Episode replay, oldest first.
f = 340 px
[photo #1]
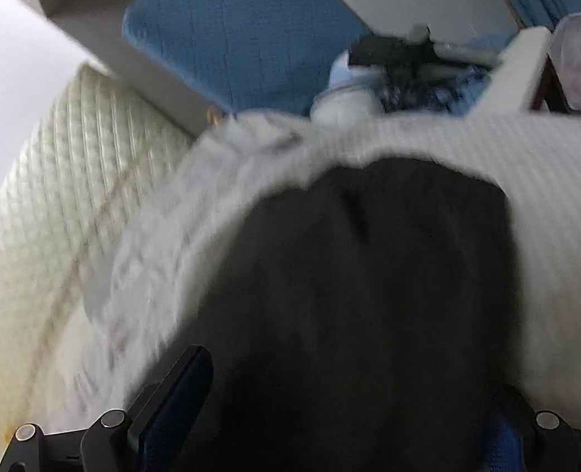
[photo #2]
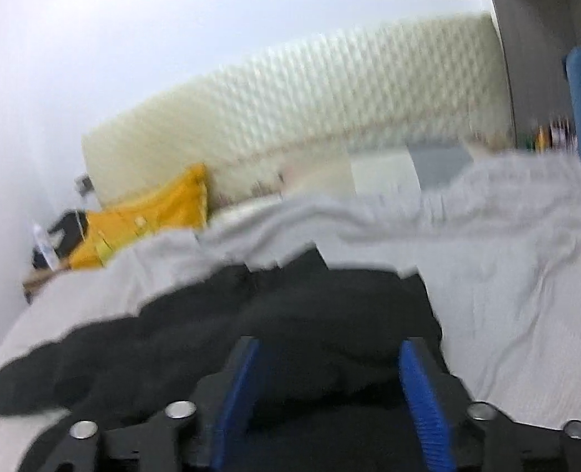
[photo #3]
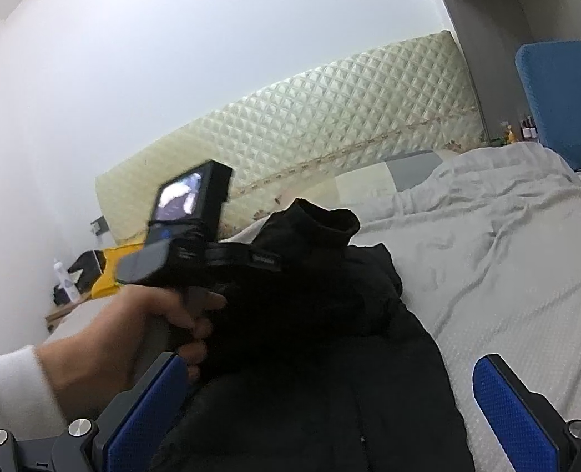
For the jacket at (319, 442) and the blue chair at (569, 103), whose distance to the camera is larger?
the blue chair
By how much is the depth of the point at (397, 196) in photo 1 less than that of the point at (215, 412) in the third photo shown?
7.9 inches
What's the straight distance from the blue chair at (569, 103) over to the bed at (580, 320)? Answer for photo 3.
33.8 inches
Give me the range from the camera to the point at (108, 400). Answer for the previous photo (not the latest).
15.9 inches
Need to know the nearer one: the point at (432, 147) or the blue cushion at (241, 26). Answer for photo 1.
the point at (432, 147)
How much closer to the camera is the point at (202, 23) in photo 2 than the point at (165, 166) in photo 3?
11.7 inches
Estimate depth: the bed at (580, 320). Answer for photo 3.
10.6 inches
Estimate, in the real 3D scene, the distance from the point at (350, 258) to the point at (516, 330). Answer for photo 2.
13.4 inches
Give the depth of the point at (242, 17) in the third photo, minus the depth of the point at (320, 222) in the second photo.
20.9 inches
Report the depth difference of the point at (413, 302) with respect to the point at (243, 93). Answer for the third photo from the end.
-19.4 inches
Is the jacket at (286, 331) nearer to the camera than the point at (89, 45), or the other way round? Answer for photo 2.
the jacket at (286, 331)
